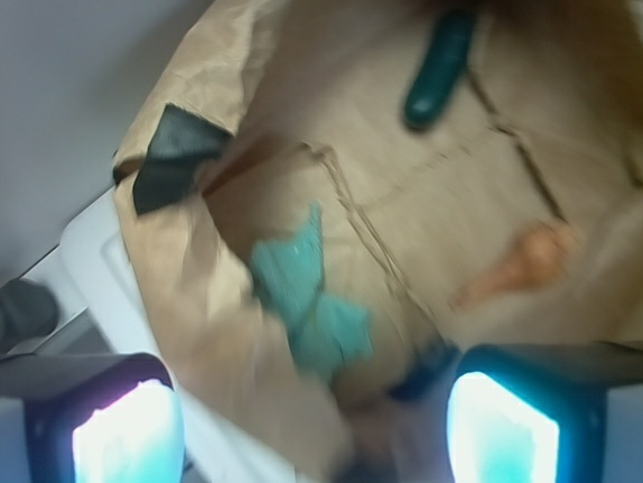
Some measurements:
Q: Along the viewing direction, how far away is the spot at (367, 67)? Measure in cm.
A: 21
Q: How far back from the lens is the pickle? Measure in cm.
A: 20
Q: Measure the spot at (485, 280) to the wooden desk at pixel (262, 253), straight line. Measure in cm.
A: no wooden desk in this image
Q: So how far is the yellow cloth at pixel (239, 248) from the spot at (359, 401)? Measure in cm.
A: not found
